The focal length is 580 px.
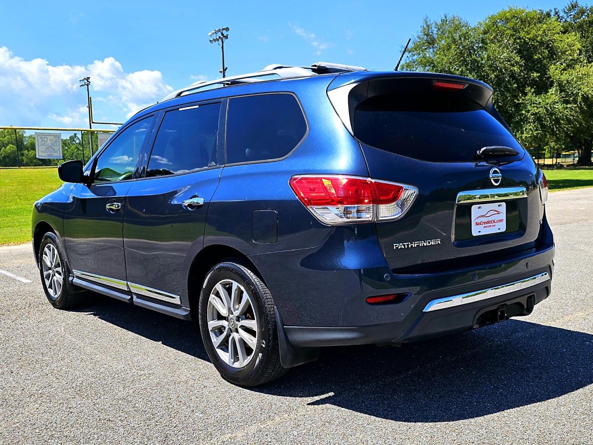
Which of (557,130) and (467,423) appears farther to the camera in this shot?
(557,130)

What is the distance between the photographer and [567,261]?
24.9 feet

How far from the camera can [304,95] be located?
11.3 feet

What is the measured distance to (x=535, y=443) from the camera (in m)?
2.81

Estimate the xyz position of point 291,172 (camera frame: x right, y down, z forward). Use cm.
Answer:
(-3, -28, 327)

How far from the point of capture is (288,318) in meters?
3.27

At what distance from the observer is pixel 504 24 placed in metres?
30.9

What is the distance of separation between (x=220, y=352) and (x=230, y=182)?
1.11m

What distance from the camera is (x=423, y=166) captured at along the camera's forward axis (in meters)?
3.20

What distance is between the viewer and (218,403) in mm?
3383

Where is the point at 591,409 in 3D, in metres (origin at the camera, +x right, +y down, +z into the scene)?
(1.63, 1.03, 3.18)

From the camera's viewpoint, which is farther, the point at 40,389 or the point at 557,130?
the point at 557,130

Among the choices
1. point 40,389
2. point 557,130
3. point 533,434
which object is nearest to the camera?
point 533,434

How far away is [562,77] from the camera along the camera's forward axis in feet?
91.0

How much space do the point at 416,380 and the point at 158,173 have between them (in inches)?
93.0

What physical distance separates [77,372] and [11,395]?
17.7 inches

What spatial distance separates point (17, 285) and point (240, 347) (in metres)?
4.44

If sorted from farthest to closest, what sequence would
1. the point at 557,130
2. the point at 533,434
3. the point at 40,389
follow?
1. the point at 557,130
2. the point at 40,389
3. the point at 533,434

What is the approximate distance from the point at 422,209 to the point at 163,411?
1.86m

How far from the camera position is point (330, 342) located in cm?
315

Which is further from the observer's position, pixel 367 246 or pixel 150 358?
pixel 150 358

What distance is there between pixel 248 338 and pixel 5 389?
1.60 m

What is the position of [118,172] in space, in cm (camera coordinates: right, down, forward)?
(-151, -42, 486)
